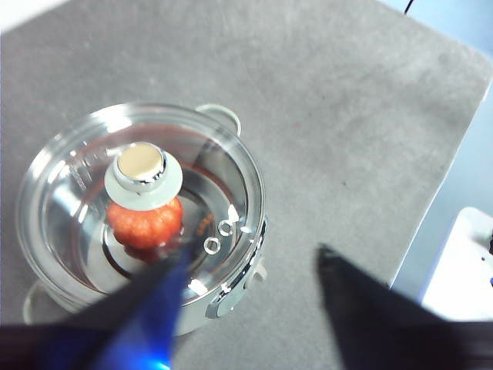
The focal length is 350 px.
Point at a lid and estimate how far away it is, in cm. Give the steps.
Pixel: (139, 156)
Endpoints: (17, 206), (262, 201)
Size in pixels = √((262 − 17)² + (206 − 201)²) = 245 px
Real size ≈ 24.3 cm
Distance from the camera = focal length × real size / size in pixels = 350 × 24.3 / 245 = 34.7 cm
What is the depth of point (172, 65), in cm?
64.3
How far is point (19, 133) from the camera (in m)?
0.543
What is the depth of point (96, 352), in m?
0.069
